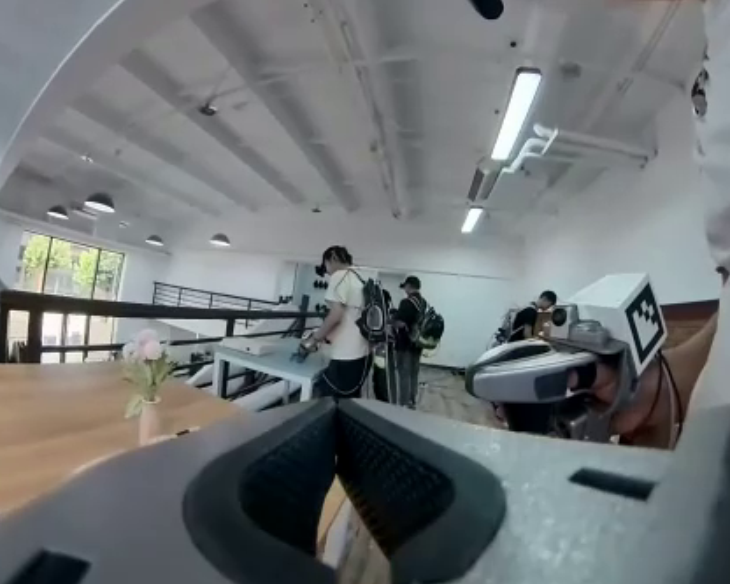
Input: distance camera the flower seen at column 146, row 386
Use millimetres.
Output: 516 millimetres
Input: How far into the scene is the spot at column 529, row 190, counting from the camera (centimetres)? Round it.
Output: 383 centimetres
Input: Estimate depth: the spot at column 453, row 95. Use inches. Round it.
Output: 95 inches
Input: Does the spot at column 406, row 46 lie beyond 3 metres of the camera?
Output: no
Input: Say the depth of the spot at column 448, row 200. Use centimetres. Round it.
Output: 507 centimetres
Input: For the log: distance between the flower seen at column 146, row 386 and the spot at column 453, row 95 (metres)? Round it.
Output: 3.40 metres
